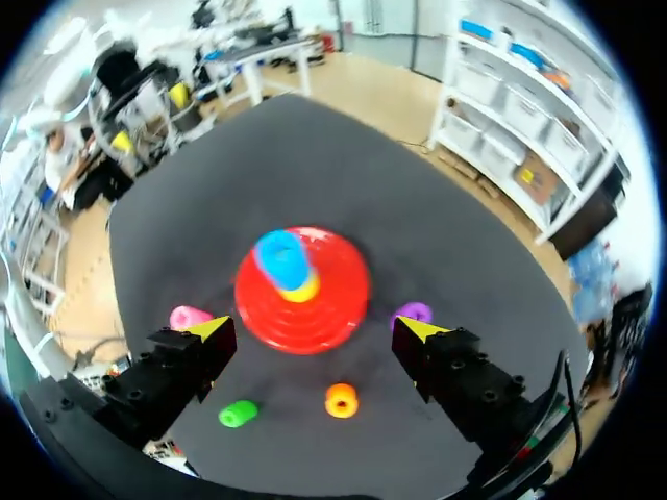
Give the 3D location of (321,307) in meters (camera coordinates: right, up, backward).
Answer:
(0.000, -0.076, -0.254)

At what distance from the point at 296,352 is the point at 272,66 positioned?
425.6 centimetres

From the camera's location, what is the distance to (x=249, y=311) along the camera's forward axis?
0.257 meters

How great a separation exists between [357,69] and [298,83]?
0.962 m

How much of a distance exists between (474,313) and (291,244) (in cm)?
26.9

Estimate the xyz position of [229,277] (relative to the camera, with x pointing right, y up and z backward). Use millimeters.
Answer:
(-135, -50, -304)

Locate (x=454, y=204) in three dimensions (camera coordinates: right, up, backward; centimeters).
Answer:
(23.4, 6.8, -33.1)

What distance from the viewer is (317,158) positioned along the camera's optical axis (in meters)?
0.404

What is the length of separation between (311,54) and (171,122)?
8.785ft

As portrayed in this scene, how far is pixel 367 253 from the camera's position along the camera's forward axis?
30.5cm

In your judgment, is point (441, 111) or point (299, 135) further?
point (441, 111)

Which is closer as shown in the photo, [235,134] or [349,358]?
[349,358]

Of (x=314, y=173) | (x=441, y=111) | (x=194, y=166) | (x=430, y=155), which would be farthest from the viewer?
(x=430, y=155)

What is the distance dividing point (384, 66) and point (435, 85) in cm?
92.4

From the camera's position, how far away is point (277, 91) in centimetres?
221.0

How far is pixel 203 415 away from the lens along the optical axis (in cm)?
20.6

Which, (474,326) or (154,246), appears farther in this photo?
(154,246)

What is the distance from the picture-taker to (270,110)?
0.519 metres

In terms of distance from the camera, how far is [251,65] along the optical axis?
1238 millimetres

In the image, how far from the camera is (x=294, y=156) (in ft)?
1.354

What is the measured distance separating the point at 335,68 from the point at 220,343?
355.1 cm

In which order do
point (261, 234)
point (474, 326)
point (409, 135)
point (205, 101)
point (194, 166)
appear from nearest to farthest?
point (474, 326) < point (261, 234) < point (194, 166) < point (409, 135) < point (205, 101)

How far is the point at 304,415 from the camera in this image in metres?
0.210
